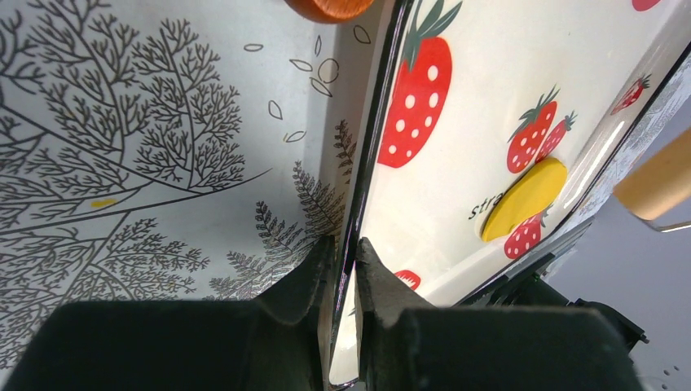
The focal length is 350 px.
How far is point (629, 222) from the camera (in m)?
0.667
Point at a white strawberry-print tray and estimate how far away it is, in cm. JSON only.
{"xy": [529, 76], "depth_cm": 17.5}
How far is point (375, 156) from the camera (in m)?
0.133
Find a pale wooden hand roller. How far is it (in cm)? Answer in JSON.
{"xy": [653, 189], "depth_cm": 26.7}
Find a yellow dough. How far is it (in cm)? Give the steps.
Pixel: (529, 197)
Edge pixels: (483, 241), (563, 164)
Span in pixels = sqrt((563 - 483)**2 + (241 - 164)**2) = 111 px
True span ~ 9.1 cm
Distance from the camera = focal length * true span / span in pixels = 350 * 9.1 / 111 = 28.7 cm
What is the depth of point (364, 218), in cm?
15.6
